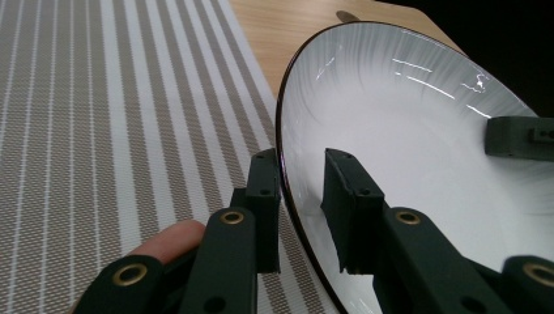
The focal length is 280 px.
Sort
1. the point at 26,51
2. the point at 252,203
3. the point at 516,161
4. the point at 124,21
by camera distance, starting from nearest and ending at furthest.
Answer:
1. the point at 252,203
2. the point at 516,161
3. the point at 26,51
4. the point at 124,21

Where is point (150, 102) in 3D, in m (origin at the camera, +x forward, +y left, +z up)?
(0.240, 0.107, 0.046)

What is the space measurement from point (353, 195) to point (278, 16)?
1.279ft

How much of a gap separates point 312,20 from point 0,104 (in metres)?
0.38

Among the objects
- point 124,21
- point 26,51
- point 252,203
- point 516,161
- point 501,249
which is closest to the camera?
point 252,203

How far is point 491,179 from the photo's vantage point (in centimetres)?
17.1

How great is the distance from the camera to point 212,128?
0.804ft

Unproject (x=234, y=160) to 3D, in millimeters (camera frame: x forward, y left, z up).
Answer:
(234, 35, -2)

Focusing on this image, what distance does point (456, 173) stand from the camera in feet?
0.56

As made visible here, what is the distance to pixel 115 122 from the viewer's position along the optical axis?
0.22 m

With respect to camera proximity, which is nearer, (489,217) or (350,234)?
(350,234)

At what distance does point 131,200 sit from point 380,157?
0.527 ft

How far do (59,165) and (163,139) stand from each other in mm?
69

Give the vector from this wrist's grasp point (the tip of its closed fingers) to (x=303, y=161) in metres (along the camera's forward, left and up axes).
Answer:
(0.007, -0.002, 0.006)

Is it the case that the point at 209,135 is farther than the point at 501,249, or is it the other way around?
the point at 209,135

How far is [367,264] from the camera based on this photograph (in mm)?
79

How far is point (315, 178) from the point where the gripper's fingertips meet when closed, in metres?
0.009

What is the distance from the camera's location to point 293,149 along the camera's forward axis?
0.381 ft

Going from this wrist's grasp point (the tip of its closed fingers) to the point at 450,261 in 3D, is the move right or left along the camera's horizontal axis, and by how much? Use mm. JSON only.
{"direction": "right", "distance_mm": 24}

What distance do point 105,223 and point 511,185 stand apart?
0.820 ft

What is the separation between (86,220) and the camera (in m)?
0.17

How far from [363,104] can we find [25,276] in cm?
20.9

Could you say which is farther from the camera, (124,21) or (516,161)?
(124,21)

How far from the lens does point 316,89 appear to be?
0.15 m

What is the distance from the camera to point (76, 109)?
0.21 metres

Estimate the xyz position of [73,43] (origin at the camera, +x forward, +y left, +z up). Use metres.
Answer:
(0.250, 0.181, 0.101)

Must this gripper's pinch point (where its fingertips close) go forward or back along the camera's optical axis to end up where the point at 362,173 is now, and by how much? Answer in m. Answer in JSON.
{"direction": "back", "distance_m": 0.030}
